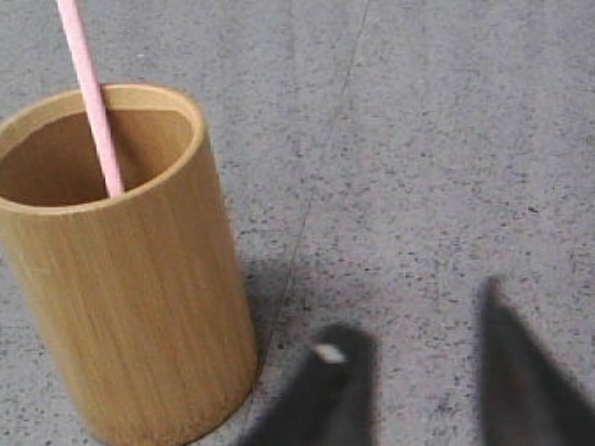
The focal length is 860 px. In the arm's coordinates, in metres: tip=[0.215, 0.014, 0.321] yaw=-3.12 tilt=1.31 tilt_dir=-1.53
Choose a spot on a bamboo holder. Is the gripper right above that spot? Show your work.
Bamboo holder: at (132, 280)
Going straight down, the gripper lands: below the picture
Error right in the picture ≈ -0.111 m
Error up in the picture ≈ 0.145 m
Picture right, in the arm's axes = (cos(yaw), sin(yaw)) = (cos(-3.12), sin(-3.12)) = (-1.000, -0.022)
Picture up, in the arm's axes = (-sin(yaw), cos(yaw)) = (0.022, -1.000)
Move = error right × picture right + error up × picture up = -0.111 × (-1.000, -0.022) + 0.145 × (0.022, -1.000) = (0.114, -0.143) m
Target = tip + move = (0.215, 0.014) + (0.114, -0.143) = (0.329, -0.129) m
Distance to move = √(0.114² + (-0.143)²) = 0.183 m
Lined up (within 0.02 m)? 0.183 ≥ 0.02, so no
